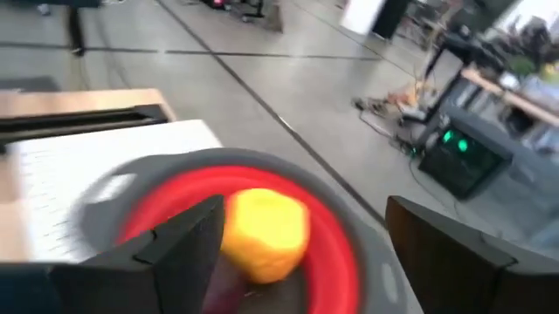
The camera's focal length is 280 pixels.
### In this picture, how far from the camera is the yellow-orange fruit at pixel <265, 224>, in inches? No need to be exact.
9 inches

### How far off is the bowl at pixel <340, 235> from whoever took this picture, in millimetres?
249 millimetres

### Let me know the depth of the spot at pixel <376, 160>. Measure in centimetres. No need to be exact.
239 centimetres

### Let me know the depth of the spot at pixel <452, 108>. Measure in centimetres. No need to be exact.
249 centimetres

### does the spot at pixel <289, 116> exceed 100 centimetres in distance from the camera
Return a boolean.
True

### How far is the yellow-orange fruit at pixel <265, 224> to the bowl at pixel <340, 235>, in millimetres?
74 millimetres

